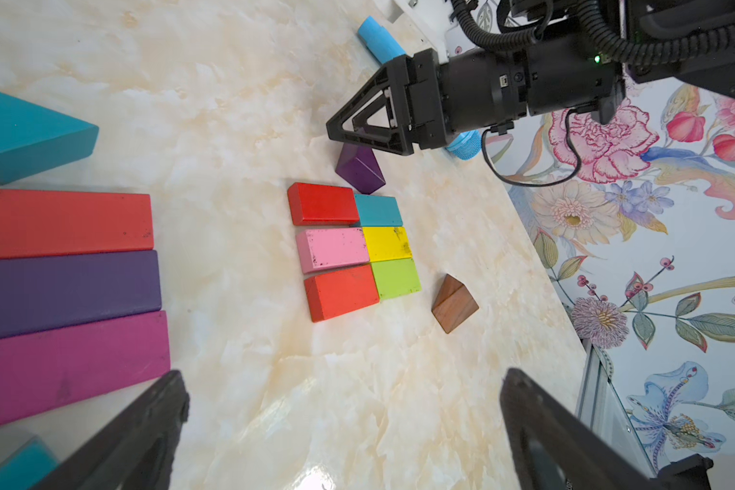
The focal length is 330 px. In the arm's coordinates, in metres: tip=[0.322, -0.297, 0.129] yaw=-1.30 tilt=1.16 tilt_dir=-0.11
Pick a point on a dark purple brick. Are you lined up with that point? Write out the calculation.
Dark purple brick: pixel (72, 291)
Spot straight below the gripper: (202, 402)
Gap right in the picture ≈ -0.071 m
Gap up in the picture ≈ 0.038 m
Picture right, in the arm's axes = (cos(yaw), sin(yaw)) = (cos(-1.30), sin(-1.30)) = (0.267, -0.964)
Picture up, in the arm's axes = (-sin(yaw), cos(yaw)) = (0.964, 0.267)
Move = gap right × picture right + gap up × picture up = -0.071 × (0.267, -0.964) + 0.038 × (0.964, 0.267) = (0.018, 0.079) m
Target = tip + move = (0.322, -0.297) + (0.018, 0.079) = (0.340, -0.218) m
Distance to move = √(0.018² + 0.079²) = 0.081 m
Lined up (within 0.02 m)? 0.081 ≥ 0.02, so no
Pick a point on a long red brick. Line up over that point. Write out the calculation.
Long red brick: pixel (69, 223)
Spot straight below the gripper: (202, 402)
Gap right in the picture ≈ -0.082 m
Gap up in the picture ≈ 0.066 m
Picture right, in the arm's axes = (cos(yaw), sin(yaw)) = (cos(-1.30), sin(-1.30)) = (0.267, -0.964)
Picture up, in the arm's axes = (-sin(yaw), cos(yaw)) = (0.964, 0.267)
Move = gap right × picture right + gap up × picture up = -0.082 × (0.267, -0.964) + 0.066 × (0.964, 0.267) = (0.042, 0.097) m
Target = tip + move = (0.322, -0.297) + (0.042, 0.097) = (0.364, -0.200) m
Distance to move = √(0.042² + 0.097²) = 0.106 m
Lined up before moving (within 0.02 m)? 0.106 ≥ 0.02, so no
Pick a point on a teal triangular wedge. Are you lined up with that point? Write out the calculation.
Teal triangular wedge: pixel (6, 129)
Spot straight below the gripper: (202, 402)
Gap right in the picture ≈ -0.114 m
Gap up in the picture ≈ 0.092 m
Picture right, in the arm's axes = (cos(yaw), sin(yaw)) = (cos(-1.30), sin(-1.30)) = (0.267, -0.964)
Picture up, in the arm's axes = (-sin(yaw), cos(yaw)) = (0.964, 0.267)
Move = gap right × picture right + gap up × picture up = -0.114 × (0.267, -0.964) + 0.092 × (0.964, 0.267) = (0.058, 0.134) m
Target = tip + move = (0.322, -0.297) + (0.058, 0.134) = (0.380, -0.163) m
Distance to move = √(0.058² + 0.134²) = 0.146 m
Lined up (within 0.02 m)? 0.146 ≥ 0.02, so no
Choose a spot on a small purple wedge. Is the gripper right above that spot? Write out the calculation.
Small purple wedge: pixel (359, 168)
Spot straight below the gripper: (202, 402)
Gap right in the picture ≈ 0.094 m
Gap up in the picture ≈ 0.178 m
Picture right, in the arm's axes = (cos(yaw), sin(yaw)) = (cos(-1.30), sin(-1.30)) = (0.267, -0.964)
Picture up, in the arm's axes = (-sin(yaw), cos(yaw)) = (0.964, 0.267)
Move = gap right × picture right + gap up × picture up = 0.094 × (0.267, -0.964) + 0.178 × (0.964, 0.267) = (0.197, -0.043) m
Target = tip + move = (0.322, -0.297) + (0.197, -0.043) = (0.519, -0.340) m
Distance to move = √(0.197² + (-0.043)²) = 0.202 m
Lined up (within 0.02 m)? 0.202 ≥ 0.02, so no
